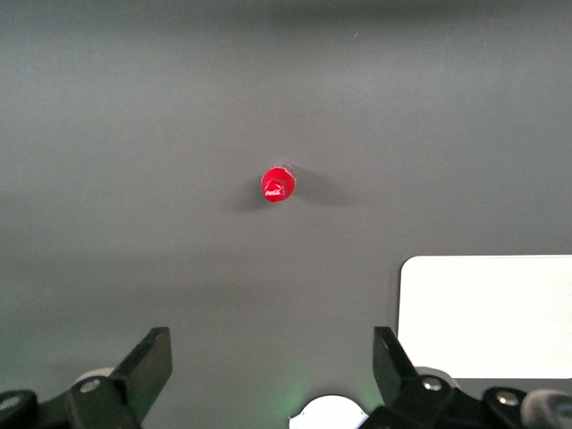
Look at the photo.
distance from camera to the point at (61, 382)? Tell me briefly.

I'd say 73.8 centimeters.

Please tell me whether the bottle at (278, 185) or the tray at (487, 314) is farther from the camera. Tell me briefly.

The tray sits farther back.

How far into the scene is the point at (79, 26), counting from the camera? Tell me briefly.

The depth is 59.0 centimeters.

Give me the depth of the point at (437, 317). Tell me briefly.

I'd say 68.2 centimeters.

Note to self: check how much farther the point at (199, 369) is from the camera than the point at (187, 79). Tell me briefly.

11.9 centimeters farther.

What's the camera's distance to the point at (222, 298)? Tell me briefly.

It's roughly 68.7 centimeters from the lens.

